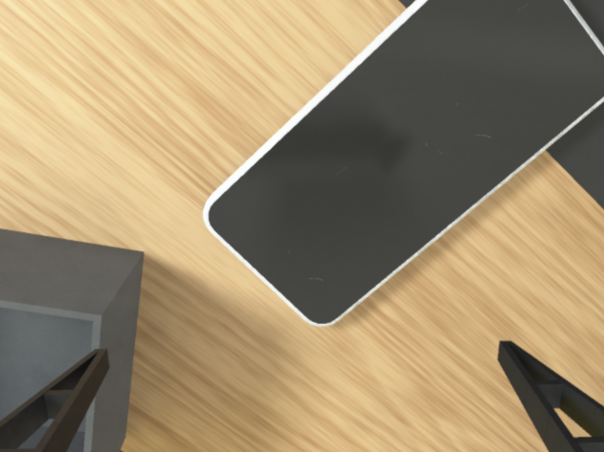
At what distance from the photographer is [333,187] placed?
8.65 inches

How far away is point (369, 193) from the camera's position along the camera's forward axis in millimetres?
220

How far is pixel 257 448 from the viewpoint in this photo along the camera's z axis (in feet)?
0.883

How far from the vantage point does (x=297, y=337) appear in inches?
9.85

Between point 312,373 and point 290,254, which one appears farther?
point 312,373

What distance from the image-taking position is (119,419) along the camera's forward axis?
24.3cm

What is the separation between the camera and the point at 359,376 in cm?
25.7

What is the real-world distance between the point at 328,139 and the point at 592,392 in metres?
0.169

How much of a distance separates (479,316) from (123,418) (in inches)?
6.30

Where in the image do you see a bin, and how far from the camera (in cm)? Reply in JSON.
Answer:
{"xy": [6, 347], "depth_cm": 24.7}

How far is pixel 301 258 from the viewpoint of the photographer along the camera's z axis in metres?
0.229

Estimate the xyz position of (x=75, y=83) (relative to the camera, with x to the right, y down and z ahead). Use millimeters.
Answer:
(-83, -53, 214)

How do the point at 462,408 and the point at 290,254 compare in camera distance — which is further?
the point at 462,408

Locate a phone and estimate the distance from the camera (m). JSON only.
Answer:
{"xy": [408, 144], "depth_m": 0.214}

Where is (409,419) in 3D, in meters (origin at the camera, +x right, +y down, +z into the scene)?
(0.049, 0.088, 0.265)

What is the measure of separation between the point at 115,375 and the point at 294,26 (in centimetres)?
14.6

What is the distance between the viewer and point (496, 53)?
204 millimetres

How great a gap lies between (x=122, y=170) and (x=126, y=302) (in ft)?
0.167
